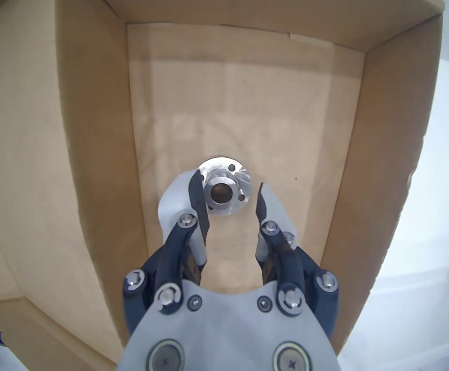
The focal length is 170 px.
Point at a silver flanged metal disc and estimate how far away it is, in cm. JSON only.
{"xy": [242, 175], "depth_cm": 15.5}
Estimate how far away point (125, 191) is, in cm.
13.9
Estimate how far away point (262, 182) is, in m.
0.173
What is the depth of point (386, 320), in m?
0.268
